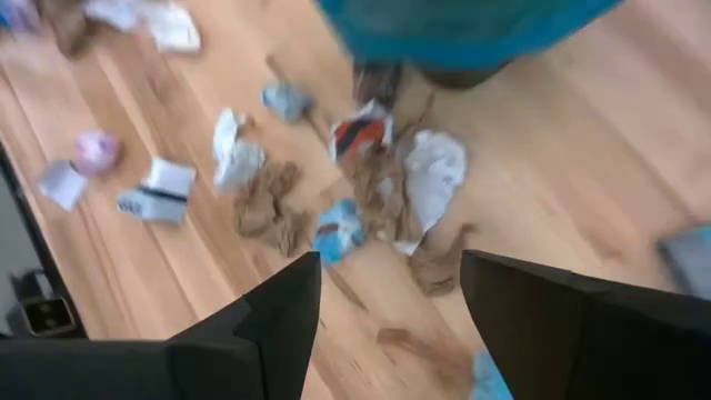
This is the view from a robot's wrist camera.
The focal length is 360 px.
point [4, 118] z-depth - 49.5 centimetres
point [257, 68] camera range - 40.6 centimetres
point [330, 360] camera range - 35.2 centimetres
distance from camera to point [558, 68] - 32.9 centimetres
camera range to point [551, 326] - 6.6 centimetres
